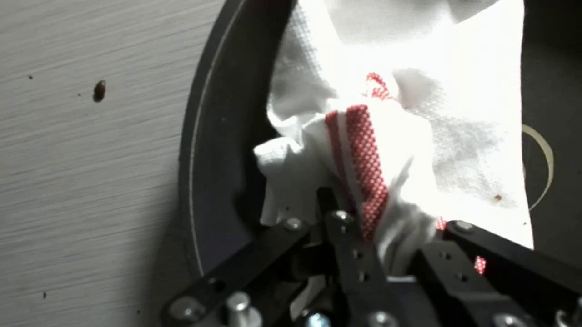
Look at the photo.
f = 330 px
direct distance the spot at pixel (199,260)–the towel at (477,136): 13.8cm
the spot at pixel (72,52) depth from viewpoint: 20.2cm
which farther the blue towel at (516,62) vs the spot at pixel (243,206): not in view
